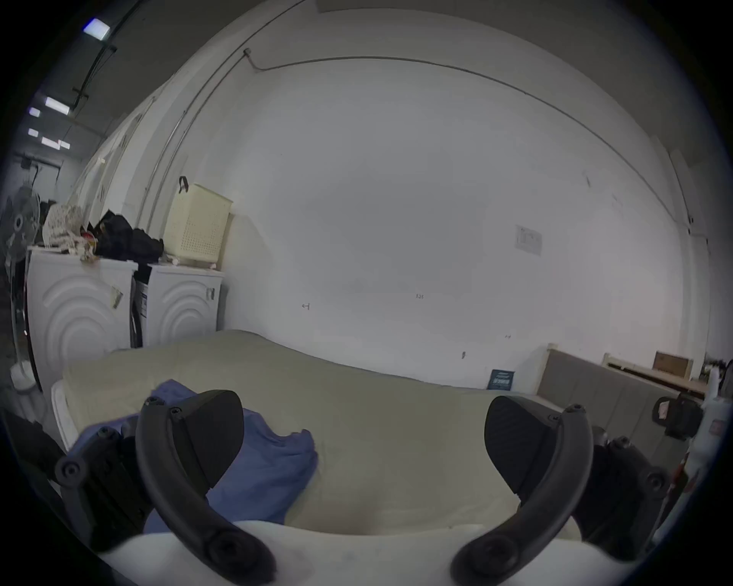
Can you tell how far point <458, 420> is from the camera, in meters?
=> 0.715 m.
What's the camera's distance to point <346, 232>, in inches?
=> 49.3 in.
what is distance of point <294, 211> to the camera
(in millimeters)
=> 1293 mm.
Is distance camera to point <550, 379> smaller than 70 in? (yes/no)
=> Yes.
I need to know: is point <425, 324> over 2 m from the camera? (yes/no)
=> No.
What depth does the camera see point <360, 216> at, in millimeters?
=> 1244 mm.
